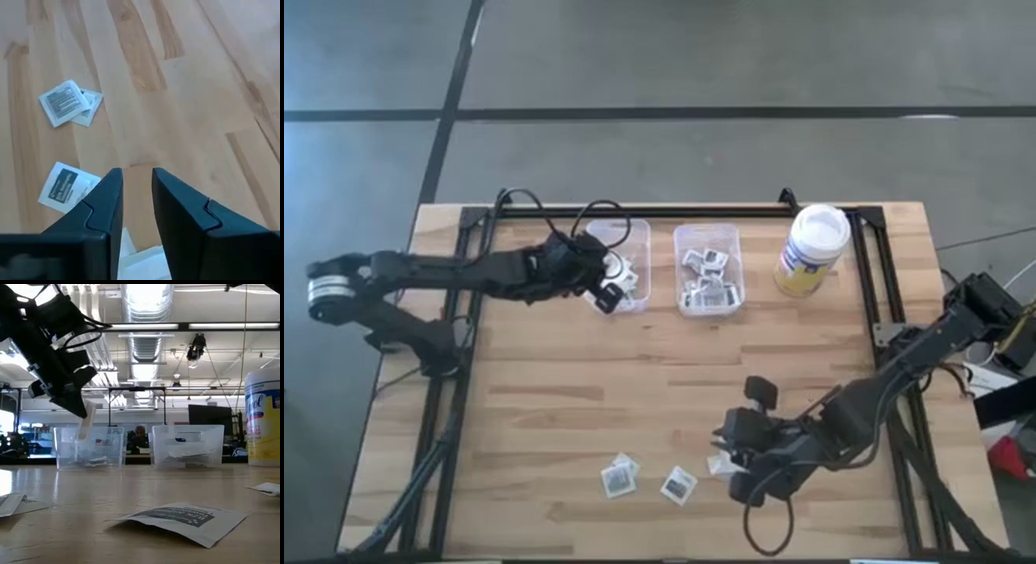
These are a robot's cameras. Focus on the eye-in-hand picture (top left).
Q: Is the packet seen at (142, 260) inside 9 inches of the manipulator's finger tips? Answer yes or no.
A: yes
